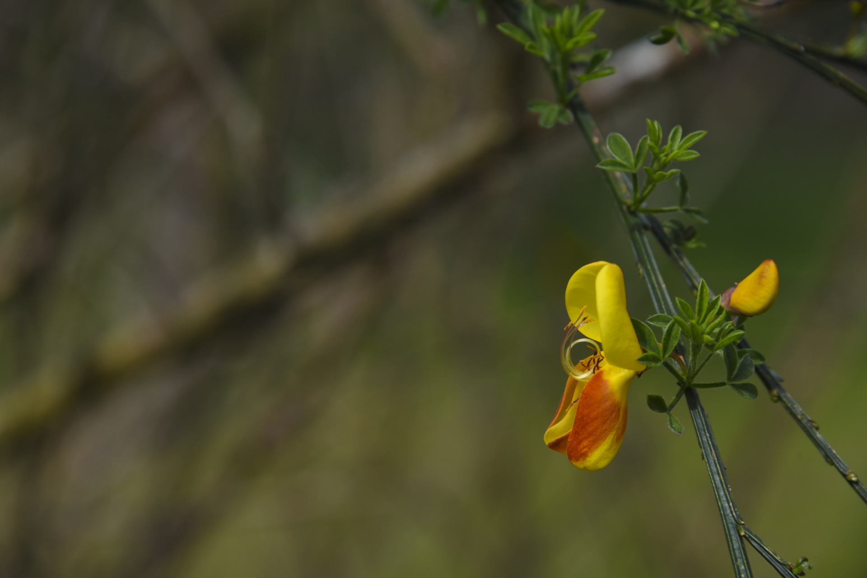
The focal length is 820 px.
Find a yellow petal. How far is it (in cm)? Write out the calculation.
Location: (616, 320)
Opposite edges: (604, 265), (626, 368)
Span in the image = √((626 − 604)² + (368 − 265)²) = 105 px
Actual span ≈ 1.2 cm
Depth = focal length × actual span ÷ span in the image = 820 × 1.2 ÷ 105 = 9.4 cm
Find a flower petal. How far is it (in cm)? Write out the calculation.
Location: (600, 418)
Opposite edges: (584, 469), (617, 367)
Span in the image = √((617 − 584)² + (469 − 367)²) = 107 px
Actual span ≈ 1.3 cm
Depth = focal length × actual span ÷ span in the image = 820 × 1.3 ÷ 107 = 10.0 cm
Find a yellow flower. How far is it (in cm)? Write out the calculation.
Location: (598, 372)
Opposite edges: (586, 469), (603, 261)
Span in the image = √((603 − 586)² + (469 − 261)²) = 209 px
Actual span ≈ 2.5 cm
Depth = focal length × actual span ÷ span in the image = 820 × 2.5 ÷ 209 = 9.8 cm
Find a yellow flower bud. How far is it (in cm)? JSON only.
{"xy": [753, 291], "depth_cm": 9.3}
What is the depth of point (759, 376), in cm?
9.0
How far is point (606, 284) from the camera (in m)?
0.096
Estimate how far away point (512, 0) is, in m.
0.119
